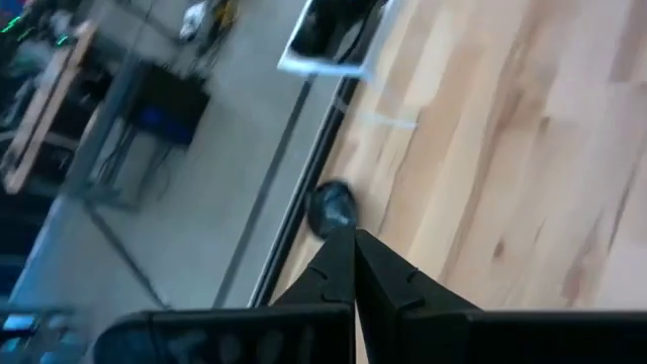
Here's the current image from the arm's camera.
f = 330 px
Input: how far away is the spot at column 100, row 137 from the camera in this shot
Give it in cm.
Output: About 248.8 centimeters.
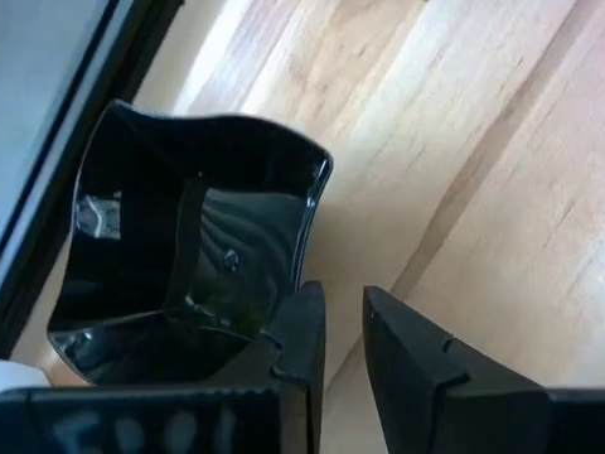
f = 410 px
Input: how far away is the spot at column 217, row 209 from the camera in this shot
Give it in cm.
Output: About 14.4 centimeters.
